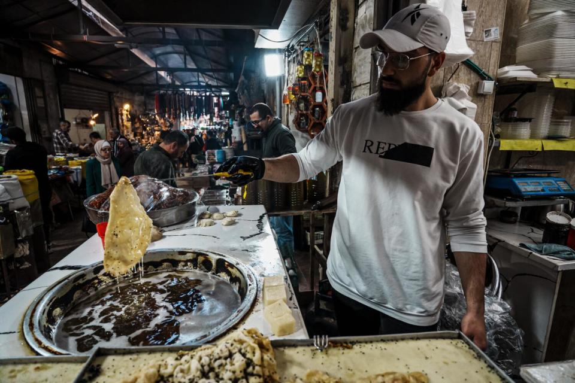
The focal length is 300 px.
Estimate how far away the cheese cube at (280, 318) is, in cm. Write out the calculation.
Endpoints: (273, 302), (287, 335)
Physical size ≈ 14.8 cm
Size in pixels = sqrt((287 - 273)^2 + (335 - 302)^2) = 36 px
Distance from the camera = focal length * physical size / size in pixels = 300 * 14.8 / 36 = 123.3 cm
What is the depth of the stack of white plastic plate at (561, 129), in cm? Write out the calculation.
Endpoints: (549, 128), (571, 128)
Physical size ≈ 22.5 cm
Size in pixels = 571 - 549 = 22 px
Distance from the camera = focal length * physical size / size in pixels = 300 * 22.5 / 22 = 306.8 cm
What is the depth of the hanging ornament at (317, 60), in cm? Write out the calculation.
Endpoints: (318, 51), (316, 73)
Physical size ≈ 32.4 cm
Size in pixels = sqrt((318 - 316)^2 + (73 - 51)^2) = 22 px
Distance from the camera = focal length * physical size / size in pixels = 300 * 32.4 / 22 = 441.8 cm
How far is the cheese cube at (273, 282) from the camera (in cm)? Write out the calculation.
Endpoints: (263, 281), (284, 280)
Physical size ≈ 11.0 cm
Size in pixels = sqrt((284 - 263)^2 + (281 - 280)^2) = 21 px
Distance from the camera = focal length * physical size / size in pixels = 300 * 11.0 / 21 = 157.1 cm
